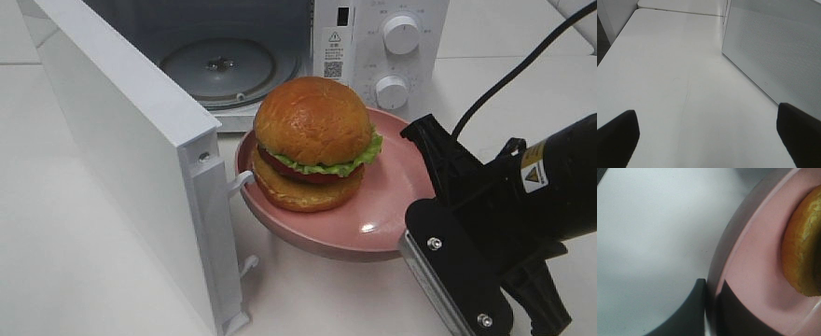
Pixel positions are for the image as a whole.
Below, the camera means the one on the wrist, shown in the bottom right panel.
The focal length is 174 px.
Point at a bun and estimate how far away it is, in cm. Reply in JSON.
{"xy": [803, 245], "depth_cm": 13.1}
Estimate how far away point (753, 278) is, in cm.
13.9
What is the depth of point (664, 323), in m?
0.067
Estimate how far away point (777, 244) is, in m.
0.146
